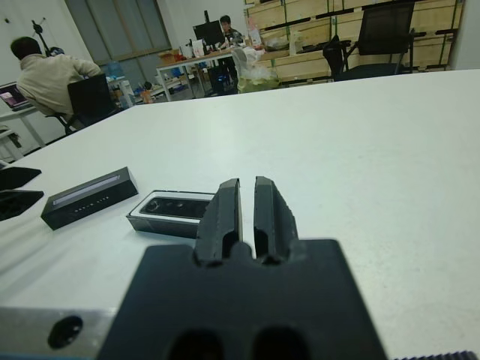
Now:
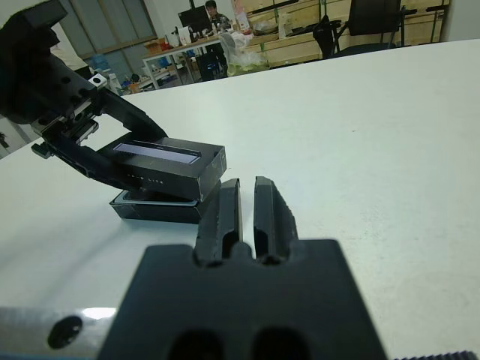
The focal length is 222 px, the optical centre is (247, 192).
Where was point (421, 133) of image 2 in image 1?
[426, 163]
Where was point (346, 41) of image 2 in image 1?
[355, 60]
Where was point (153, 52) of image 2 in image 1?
[166, 63]
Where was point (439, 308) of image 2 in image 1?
[436, 339]
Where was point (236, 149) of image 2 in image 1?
[246, 168]
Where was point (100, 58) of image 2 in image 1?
[115, 65]
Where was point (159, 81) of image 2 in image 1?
[170, 89]
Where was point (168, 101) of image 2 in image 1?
[181, 114]
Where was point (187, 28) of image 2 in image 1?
[200, 41]
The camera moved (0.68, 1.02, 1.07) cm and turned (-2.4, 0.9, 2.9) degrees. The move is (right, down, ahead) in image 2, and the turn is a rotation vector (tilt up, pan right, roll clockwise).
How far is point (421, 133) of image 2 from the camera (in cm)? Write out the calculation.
In image 1: (426, 163)
Lens distortion: small
Without the rotation = (426, 163) rotated by (2.4, -0.9, -2.9) degrees = (420, 145)
Disparity in y = 145 − 133 = 12 px
Pixels from centre = 145 − 192 = -47 px
Depth = (focal length × move down − pixels from centre × move ahead) / disparity = (222 × 1.02 − (-47) × 1.07) / 12 = (226.44 − (-50.29)) / 12 = 276.73 / 12 = 23.1 cm
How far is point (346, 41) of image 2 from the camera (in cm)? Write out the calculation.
In image 1: (355, 60)
Lens distortion: small
Without the rotation = (355, 60) rotated by (2.4, -0.9, -2.9) degrees = (346, 43)
Disparity in y = 43 − 41 = 2 px, too small to triangulate
Depth by eye ≈ 201.0 cm
